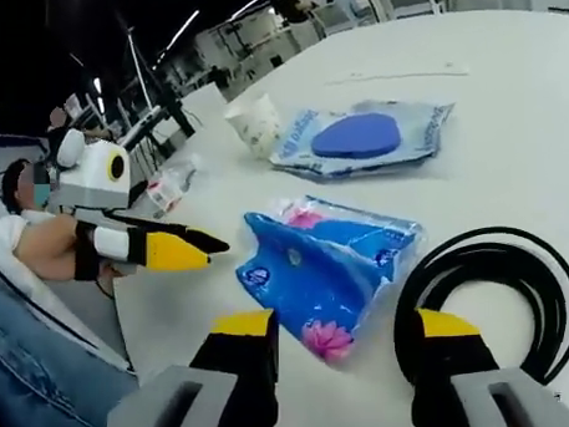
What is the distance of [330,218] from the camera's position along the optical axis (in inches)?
8.89

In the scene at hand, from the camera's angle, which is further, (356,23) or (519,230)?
(356,23)

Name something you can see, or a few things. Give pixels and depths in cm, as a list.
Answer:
- crinkled blue plastic pouch [323, 257]: 17.4 cm

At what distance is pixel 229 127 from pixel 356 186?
46.2cm

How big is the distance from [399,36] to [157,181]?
672 mm

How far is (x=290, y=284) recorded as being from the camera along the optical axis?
0.647ft

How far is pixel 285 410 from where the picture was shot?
0.448 ft

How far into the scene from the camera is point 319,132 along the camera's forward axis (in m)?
0.325

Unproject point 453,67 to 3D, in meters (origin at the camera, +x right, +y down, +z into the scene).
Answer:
(0.252, -0.227, 0.298)

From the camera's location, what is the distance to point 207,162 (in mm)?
516

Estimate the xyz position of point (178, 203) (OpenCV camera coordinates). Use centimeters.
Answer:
(-19.4, -1.5, 45.2)

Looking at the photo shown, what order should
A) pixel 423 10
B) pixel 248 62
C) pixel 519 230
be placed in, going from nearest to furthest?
1. pixel 519 230
2. pixel 423 10
3. pixel 248 62

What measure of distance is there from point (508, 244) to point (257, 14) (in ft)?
19.579

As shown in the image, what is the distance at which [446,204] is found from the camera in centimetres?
17.1

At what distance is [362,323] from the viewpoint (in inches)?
5.98

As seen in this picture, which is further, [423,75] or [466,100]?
[423,75]

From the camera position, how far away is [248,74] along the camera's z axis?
4.486m

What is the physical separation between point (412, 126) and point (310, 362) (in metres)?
0.239
